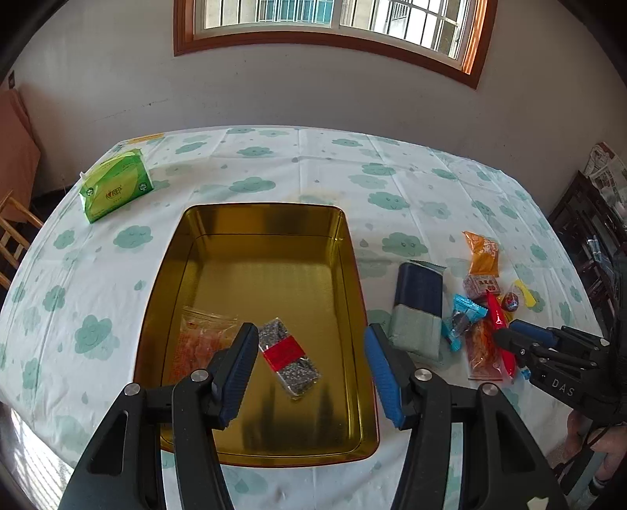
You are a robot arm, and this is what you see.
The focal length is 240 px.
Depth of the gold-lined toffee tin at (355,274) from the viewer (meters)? 0.203 m.
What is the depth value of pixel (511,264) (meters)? 0.309 m.
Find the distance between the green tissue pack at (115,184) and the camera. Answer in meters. 0.274 m.
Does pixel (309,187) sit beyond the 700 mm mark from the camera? No.
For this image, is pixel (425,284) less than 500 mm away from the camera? Yes.
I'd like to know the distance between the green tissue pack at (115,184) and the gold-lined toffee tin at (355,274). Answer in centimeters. 38.2 cm.
